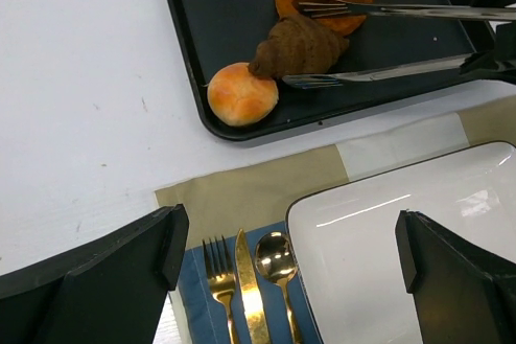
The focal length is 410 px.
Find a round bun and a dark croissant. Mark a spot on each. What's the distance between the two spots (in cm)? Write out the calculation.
Round bun: at (241, 93), depth ≈ 38.9 cm
Dark croissant: at (299, 44), depth ≈ 39.1 cm
Difference across the image ≈ 7.2 cm
Depth difference = 39.1 − 38.9 = 0.2 cm
Distance = √(difference across the image² + depth difference²) = √(7.2² + 0.2²) = 7.2 cm
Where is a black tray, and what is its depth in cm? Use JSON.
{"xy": [207, 13], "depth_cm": 45.7}
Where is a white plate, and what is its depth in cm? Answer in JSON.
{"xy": [365, 264], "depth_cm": 37.4}
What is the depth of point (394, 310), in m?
0.360
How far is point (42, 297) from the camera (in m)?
0.074
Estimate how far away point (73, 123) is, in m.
0.399
